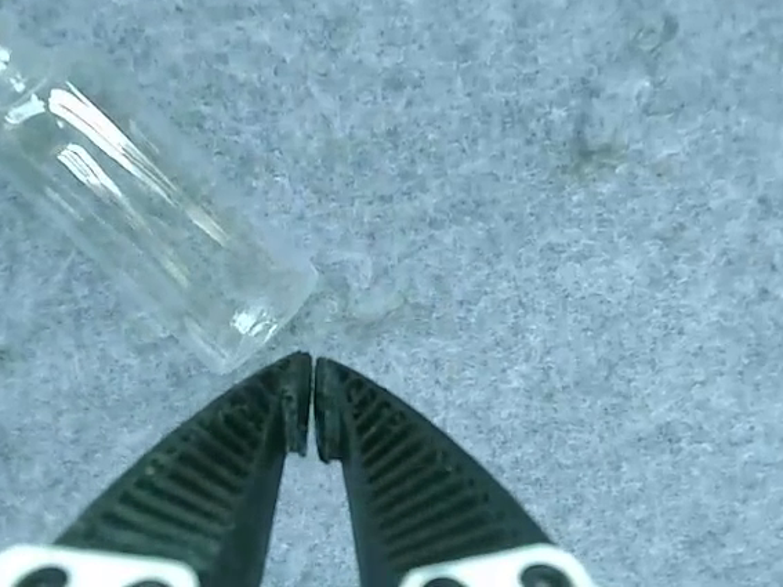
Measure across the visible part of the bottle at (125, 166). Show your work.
Actual size ≈ 4.8 cm
Opposite edges: (66, 232), (167, 121)
Size in the image = √((167 - 66)² + (232 - 121)²) = 150 px
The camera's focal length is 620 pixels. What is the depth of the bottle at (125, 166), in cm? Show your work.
Distance = focal length × actual size / size in the image = 620 × 4.8 / 150 = 19.8 cm
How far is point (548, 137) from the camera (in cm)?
18.6
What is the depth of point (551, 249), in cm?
19.6
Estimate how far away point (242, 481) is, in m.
0.092
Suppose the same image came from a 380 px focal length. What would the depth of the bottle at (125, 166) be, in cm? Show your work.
Distance = focal length × actual size / size in the image = 380 × 4.8 / 150 = 12.2 cm
